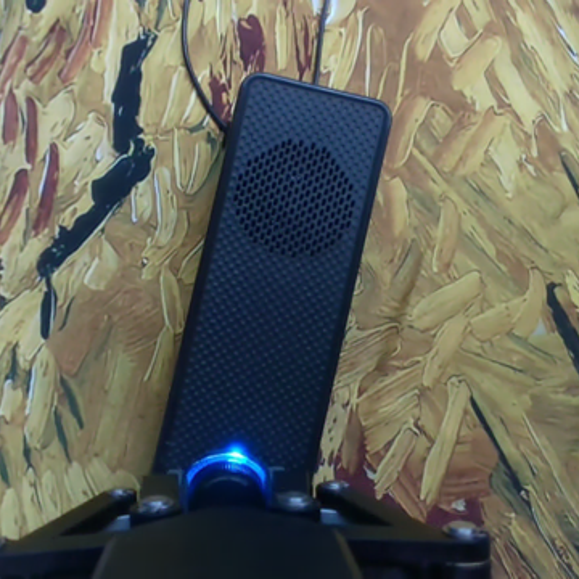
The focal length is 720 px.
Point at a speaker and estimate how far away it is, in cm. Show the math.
Location: (306, 137)
Edges: (200, 270), (349, 304)
Size in the image = √((349 − 200)² + (304 − 270)²) = 153 px
Physical size ≈ 5.6 cm
Distance from the camera = focal length × physical size ÷ size in the image = 720 × 5.6 ÷ 153 = 26.4 cm
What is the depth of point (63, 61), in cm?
31.0
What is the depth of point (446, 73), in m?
0.332
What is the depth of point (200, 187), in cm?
31.7
